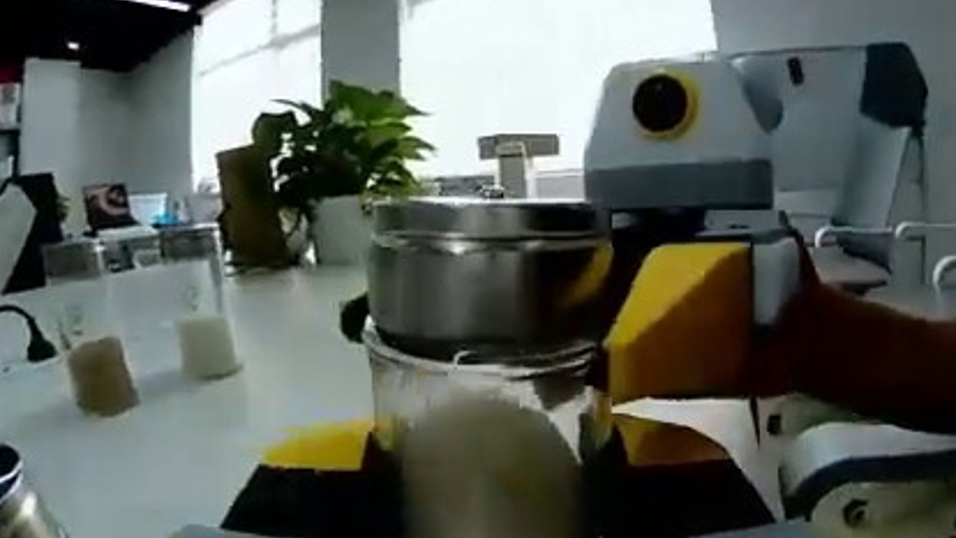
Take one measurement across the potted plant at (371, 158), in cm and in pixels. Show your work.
Physical size ~ 31.1 cm
Opposite edges: (278, 197), (422, 138)
Apparent size = sqrt((422 - 278)**2 + (197 - 138)**2) = 156 px
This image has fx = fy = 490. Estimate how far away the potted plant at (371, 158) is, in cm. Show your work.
Distance from the camera = focal length * physical size / apparent size = 490 * 31.1 / 156 = 97.7 cm
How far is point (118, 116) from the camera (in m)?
3.960
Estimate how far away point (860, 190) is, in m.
1.391
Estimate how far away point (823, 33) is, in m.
1.740
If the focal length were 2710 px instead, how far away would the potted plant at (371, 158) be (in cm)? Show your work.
Distance from the camera = focal length * physical size / apparent size = 2710 * 31.1 / 156 = 540.3 cm
